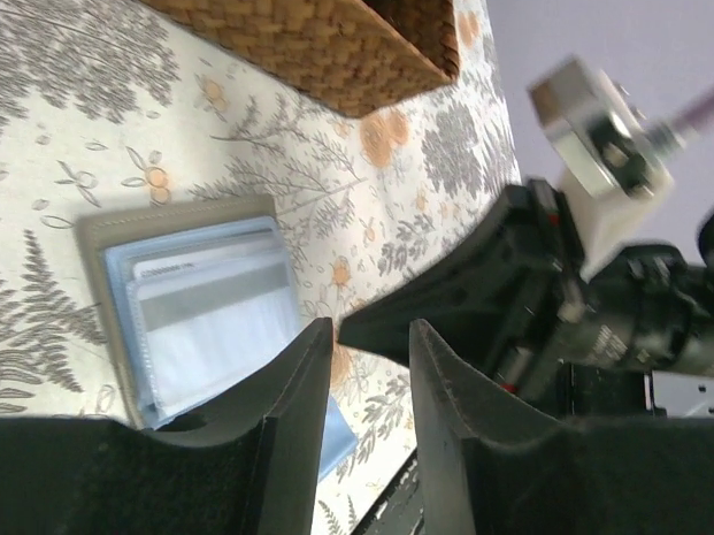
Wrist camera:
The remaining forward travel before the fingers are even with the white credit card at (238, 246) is 0.08 meters.
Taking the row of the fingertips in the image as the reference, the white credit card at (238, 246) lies above it.
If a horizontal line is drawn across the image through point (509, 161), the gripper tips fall below it.
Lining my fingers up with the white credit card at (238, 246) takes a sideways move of 0.07 meters to the left.
